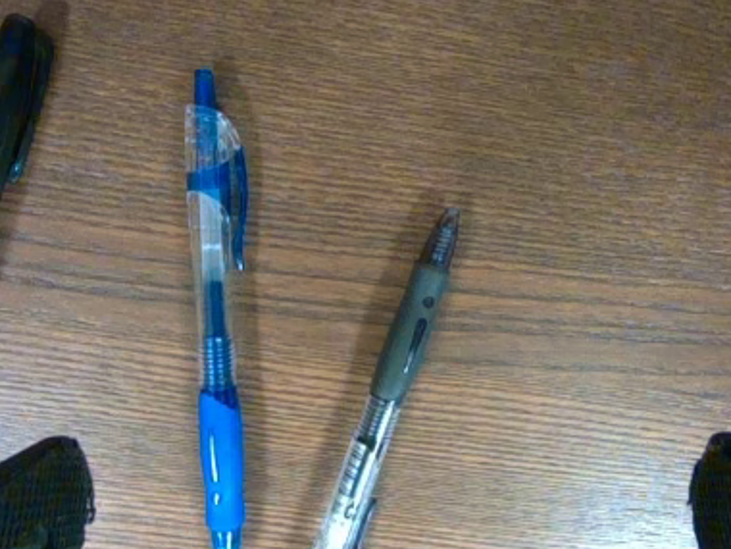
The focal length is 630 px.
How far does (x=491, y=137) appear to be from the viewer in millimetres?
180

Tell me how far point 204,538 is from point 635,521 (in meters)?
0.13

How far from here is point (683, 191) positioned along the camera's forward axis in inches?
7.21

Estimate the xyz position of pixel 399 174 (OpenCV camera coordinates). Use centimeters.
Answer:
(1.0, -2.9, 18.1)

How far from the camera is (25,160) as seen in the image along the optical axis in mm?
177

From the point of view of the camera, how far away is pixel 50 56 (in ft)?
0.57

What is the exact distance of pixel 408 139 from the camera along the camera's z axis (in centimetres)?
18.0

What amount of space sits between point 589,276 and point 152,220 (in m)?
0.13

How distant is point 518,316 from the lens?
7.34 inches

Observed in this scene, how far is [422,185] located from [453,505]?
0.10 m

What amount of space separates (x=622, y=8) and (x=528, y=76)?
0.04 meters

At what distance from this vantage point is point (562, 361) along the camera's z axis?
0.19 metres

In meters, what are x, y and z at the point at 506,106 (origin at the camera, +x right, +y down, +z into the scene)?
(0.042, -0.049, 0.179)

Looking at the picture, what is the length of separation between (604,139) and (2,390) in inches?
7.47

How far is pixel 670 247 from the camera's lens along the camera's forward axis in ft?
0.61

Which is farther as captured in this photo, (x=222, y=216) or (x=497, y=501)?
(x=497, y=501)

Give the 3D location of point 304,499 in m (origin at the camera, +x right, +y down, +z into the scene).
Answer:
(-0.018, 0.067, 0.191)

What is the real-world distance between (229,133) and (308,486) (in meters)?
0.10

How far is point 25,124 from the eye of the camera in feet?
0.56
